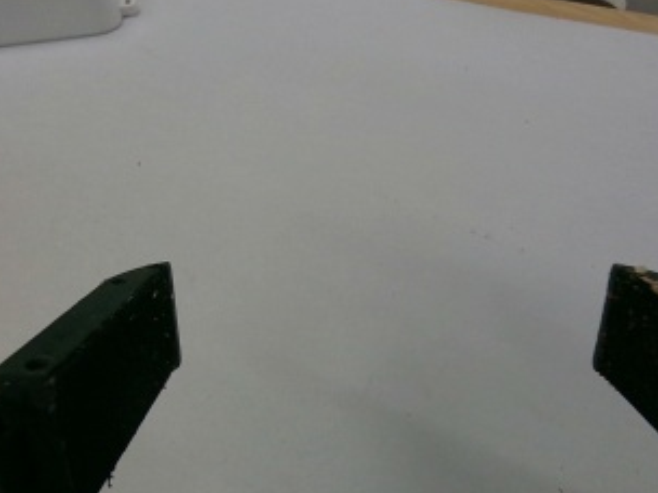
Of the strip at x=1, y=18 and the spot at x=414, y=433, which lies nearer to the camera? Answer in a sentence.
Checking the strip at x=1, y=18 against the spot at x=414, y=433, the one with less depth is the spot at x=414, y=433.
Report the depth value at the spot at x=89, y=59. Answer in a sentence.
The estimated depth of the spot at x=89, y=59 from the camera is 305 millimeters.
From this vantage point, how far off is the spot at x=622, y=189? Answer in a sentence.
The camera sees the spot at x=622, y=189 at a depth of 212 millimeters.
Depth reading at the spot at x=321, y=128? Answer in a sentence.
In camera coordinates, the spot at x=321, y=128 has a depth of 248 millimeters.
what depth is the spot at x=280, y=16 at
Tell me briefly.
The spot at x=280, y=16 is at a depth of 345 millimeters.
